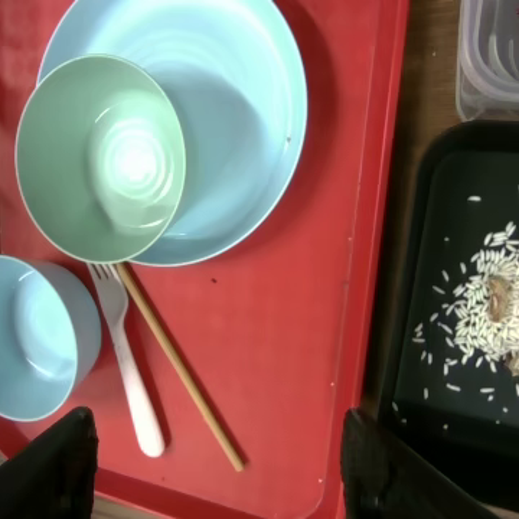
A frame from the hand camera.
Query: Where is the pale mint-green bowl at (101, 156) left-right relative to the gripper fingers, and how far?
Result: Left by 81 millimetres
Query: Please say if the red tray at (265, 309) is on the left or right of the tool.
Result: Right
Query: How far in the gripper's pointing direction does the pale mint-green bowl lie beyond the fingertips?
Result: 247 millimetres
